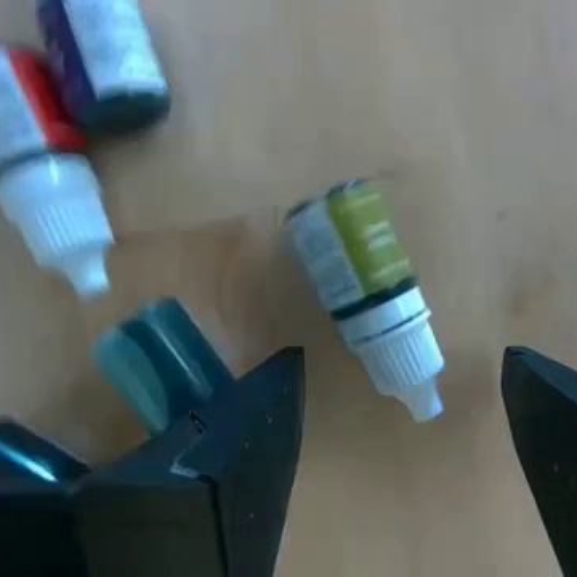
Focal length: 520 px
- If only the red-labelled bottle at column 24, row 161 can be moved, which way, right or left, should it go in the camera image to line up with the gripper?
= right
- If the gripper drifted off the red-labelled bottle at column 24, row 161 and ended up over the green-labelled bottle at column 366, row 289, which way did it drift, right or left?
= right
